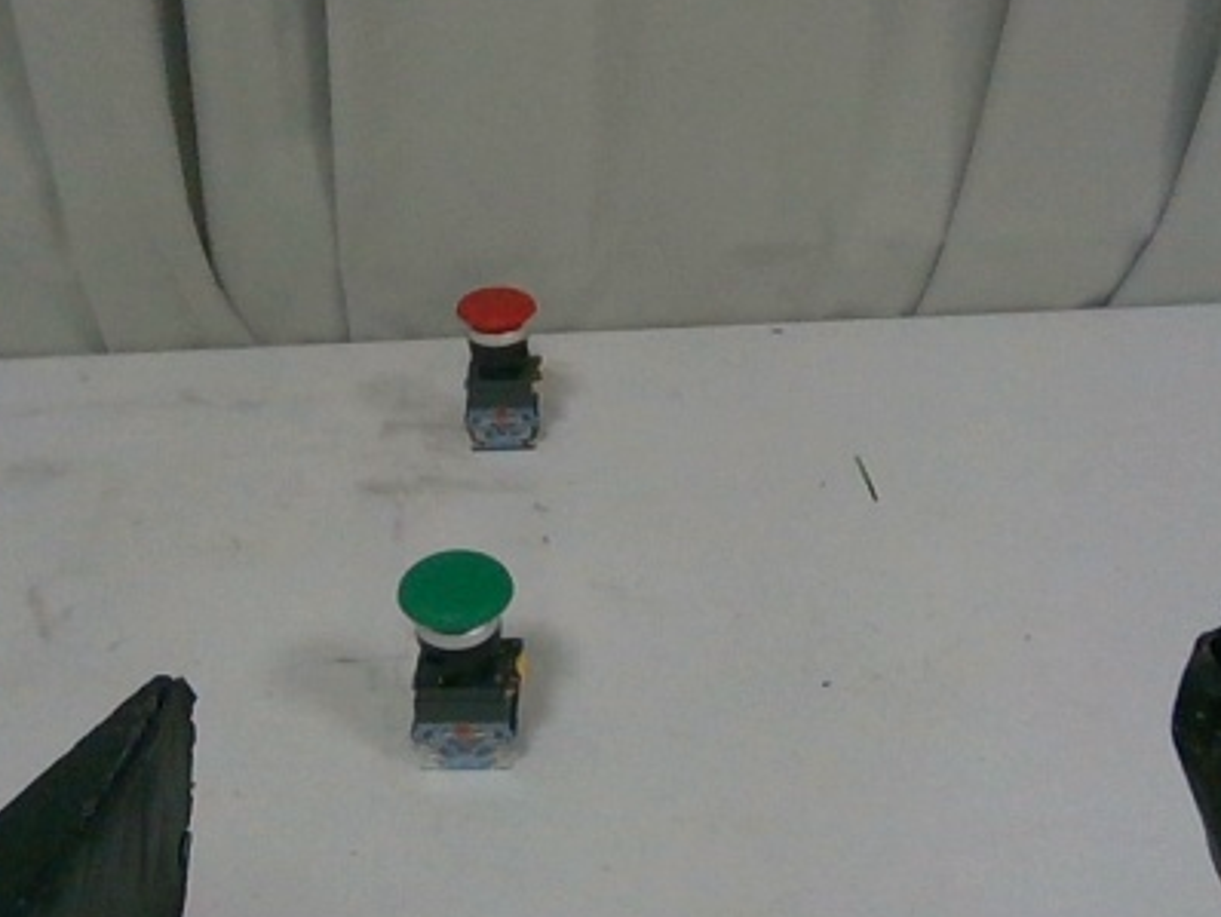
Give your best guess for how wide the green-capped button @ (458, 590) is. It's about 1.4 inches across.
